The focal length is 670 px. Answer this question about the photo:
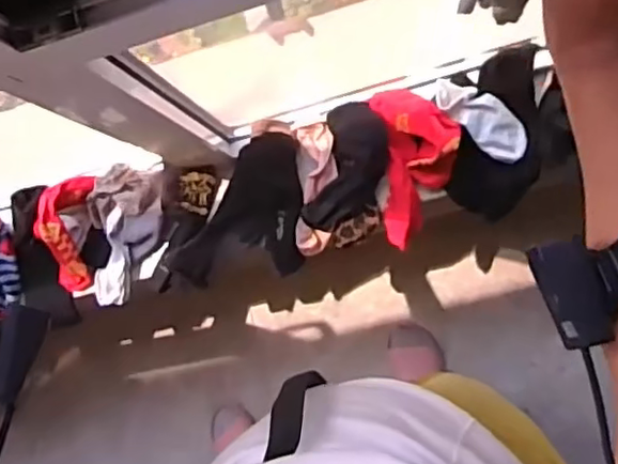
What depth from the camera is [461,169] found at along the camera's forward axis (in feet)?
3.095

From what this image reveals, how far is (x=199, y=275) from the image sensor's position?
1018 mm

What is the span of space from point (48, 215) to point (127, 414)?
2.239ft

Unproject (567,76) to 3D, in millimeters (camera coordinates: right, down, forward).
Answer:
(177, -107, 466)

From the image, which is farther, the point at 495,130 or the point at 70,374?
the point at 70,374

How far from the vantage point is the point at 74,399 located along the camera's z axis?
58.18 inches

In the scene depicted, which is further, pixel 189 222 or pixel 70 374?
pixel 70 374

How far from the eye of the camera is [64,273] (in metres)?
1.012

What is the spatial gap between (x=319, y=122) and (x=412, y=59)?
190 millimetres

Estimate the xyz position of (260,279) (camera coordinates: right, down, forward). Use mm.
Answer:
(-106, 103, 1453)

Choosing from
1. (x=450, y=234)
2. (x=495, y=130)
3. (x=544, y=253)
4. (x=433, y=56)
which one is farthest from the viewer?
(x=450, y=234)

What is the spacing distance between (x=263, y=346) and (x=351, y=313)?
20.8 cm

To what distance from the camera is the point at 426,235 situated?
1.403 metres

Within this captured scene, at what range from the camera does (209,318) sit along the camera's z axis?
1.479 m

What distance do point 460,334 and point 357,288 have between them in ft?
0.776

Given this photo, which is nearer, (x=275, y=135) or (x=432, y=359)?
(x=275, y=135)

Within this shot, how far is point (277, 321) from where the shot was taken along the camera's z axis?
1454 mm

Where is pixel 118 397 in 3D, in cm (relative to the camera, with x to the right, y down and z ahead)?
(-42.7, 36.9, 149.0)

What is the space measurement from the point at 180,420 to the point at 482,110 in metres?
0.977

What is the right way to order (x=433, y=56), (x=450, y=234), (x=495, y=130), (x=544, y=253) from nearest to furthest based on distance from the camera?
(x=544, y=253) < (x=495, y=130) < (x=433, y=56) < (x=450, y=234)

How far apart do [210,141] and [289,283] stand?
1.858 ft

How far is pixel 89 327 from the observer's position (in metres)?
1.480

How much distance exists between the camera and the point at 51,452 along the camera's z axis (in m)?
1.455
